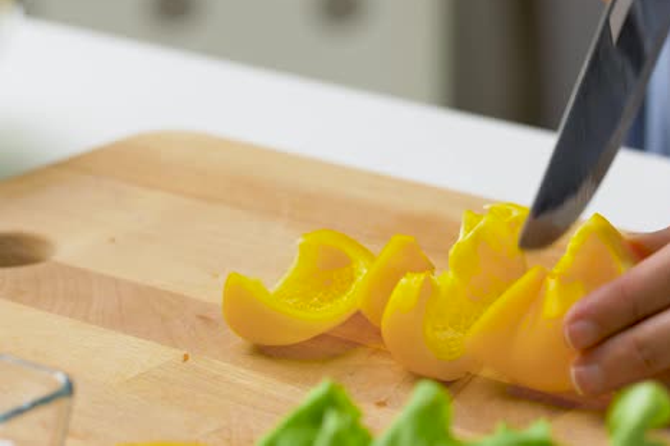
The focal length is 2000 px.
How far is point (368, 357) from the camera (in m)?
0.796
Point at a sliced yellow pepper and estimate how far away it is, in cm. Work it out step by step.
Position in the image: (545, 310)
Opposite edges: (498, 371), (614, 228)
Size in the image = sqrt((614 - 498)^2 + (371 - 228)^2) = 184 px
Actual size ≈ 7.0 cm
Distance = focal length * actual size / size in the image = 2000 * 7.0 / 184 = 76.1 cm
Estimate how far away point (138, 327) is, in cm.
81.2
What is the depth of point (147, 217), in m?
0.924
